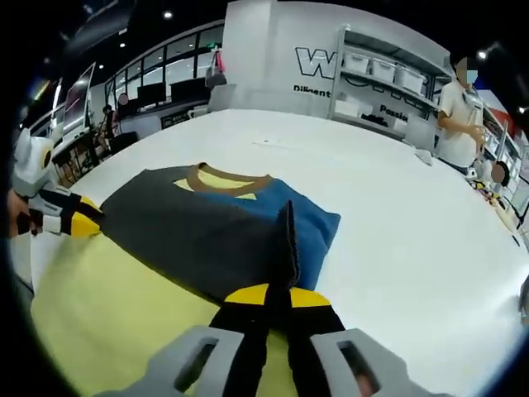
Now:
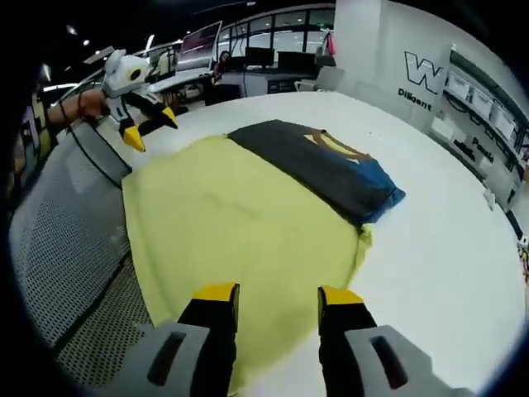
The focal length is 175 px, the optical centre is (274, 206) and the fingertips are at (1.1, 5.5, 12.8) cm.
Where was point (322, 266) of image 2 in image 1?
out of view
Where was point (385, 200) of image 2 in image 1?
[314, 248]
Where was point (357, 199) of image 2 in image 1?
[265, 267]
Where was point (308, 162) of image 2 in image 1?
[181, 231]
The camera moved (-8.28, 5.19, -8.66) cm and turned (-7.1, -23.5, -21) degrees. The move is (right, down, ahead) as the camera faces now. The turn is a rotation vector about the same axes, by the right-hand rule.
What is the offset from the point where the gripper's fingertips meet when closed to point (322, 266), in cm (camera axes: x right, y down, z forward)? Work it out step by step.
Same point in image 1: out of view, so can't triangulate
Depth ≈ 16.3 cm
Right of the camera ≈ 4.8 cm
Down from the camera ≈ 6.0 cm
From the fingertips = (right, down, depth) - fingertips = (4.8, 6.0, 16.3) - (1.1, 5.5, 12.8) = (3.7, 0.5, 3.5) cm
Would closing now pinch that exact spot? no
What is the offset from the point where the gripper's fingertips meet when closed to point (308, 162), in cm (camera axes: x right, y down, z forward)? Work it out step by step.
Same point in image 1: (181, 231)
Lens distortion: too large to triangulate
Depth ≈ 27.8 cm
Right of the camera ≈ 5.6 cm
Down from the camera ≈ -7.3 cm
From the fingertips = (right, down, depth) - fingertips = (5.6, -7.3, 27.8) - (1.1, 5.5, 12.8) = (4.5, -12.8, 15.0) cm
Would closing now pinch that exact spot? no
